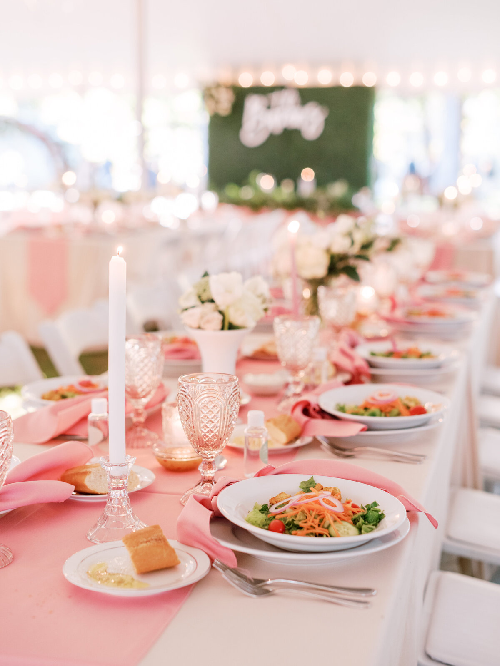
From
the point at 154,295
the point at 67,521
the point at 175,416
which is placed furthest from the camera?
the point at 154,295

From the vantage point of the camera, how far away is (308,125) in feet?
41.3

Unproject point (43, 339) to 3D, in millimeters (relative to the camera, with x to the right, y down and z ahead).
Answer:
(-613, 18, 2102)

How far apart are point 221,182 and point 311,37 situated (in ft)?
11.2

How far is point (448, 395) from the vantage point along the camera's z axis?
1628mm

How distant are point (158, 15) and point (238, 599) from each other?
30.9 feet

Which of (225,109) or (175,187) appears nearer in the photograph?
(175,187)

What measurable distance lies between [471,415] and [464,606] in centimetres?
87

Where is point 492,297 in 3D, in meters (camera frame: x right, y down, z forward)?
(1.17, -0.17, 3.42)

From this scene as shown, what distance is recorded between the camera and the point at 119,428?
0.81 metres

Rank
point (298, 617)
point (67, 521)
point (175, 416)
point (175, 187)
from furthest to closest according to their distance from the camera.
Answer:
point (175, 187)
point (175, 416)
point (67, 521)
point (298, 617)

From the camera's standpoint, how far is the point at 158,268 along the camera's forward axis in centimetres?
580

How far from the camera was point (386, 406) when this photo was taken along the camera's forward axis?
4.43ft

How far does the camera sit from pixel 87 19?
9.21 meters

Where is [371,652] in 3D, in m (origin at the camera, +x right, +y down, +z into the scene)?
(0.11, 0.29, 0.65)

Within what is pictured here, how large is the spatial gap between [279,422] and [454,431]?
0.73 metres

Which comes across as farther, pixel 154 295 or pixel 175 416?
pixel 154 295

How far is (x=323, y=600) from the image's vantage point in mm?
730

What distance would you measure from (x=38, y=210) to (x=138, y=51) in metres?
2.20

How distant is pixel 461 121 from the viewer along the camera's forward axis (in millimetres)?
14305

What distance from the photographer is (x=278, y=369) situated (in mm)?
1854

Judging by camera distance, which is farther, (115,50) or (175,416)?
(115,50)

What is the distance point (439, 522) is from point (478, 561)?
49cm
